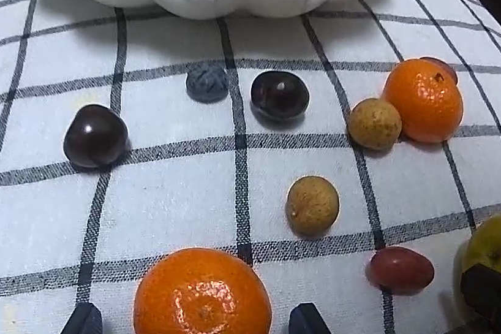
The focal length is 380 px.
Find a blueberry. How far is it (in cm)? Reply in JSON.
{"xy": [207, 78], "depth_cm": 17.6}
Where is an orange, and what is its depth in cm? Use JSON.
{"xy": [201, 318], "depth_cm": 10.7}
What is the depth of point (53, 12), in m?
0.215
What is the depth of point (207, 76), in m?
0.176
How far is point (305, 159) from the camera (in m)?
0.170
